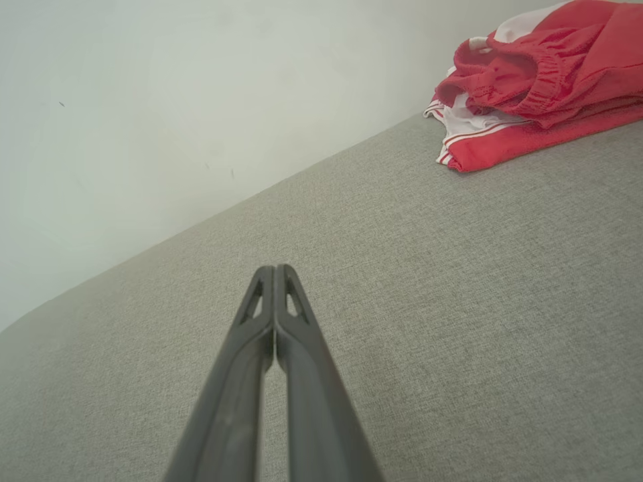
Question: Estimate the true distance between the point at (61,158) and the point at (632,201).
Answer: 77.1 cm

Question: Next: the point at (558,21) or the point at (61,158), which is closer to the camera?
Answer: the point at (558,21)

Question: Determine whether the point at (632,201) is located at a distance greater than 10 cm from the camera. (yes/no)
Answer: yes

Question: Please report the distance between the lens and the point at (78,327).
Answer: 36.0 cm

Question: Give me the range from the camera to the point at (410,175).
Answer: 32.5 cm

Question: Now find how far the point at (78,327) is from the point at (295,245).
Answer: 29.3 cm

